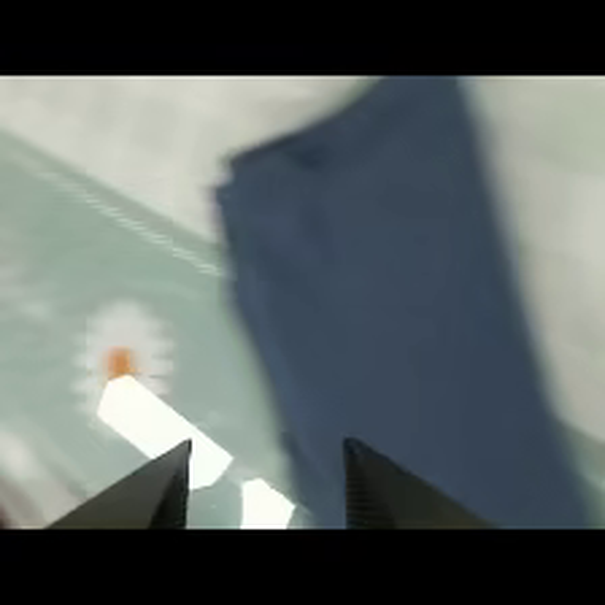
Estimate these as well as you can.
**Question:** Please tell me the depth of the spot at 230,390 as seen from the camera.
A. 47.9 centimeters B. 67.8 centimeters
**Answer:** A.

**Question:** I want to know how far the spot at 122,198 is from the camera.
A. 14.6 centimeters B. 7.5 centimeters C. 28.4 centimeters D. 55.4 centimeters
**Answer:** D.

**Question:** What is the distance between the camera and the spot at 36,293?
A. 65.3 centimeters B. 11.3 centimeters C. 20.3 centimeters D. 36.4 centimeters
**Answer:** A.

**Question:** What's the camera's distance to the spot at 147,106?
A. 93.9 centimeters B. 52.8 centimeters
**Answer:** B.

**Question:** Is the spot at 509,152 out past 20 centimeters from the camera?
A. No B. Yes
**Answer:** B.

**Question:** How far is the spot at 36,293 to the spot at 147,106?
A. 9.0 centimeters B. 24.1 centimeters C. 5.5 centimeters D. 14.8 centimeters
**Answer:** B.

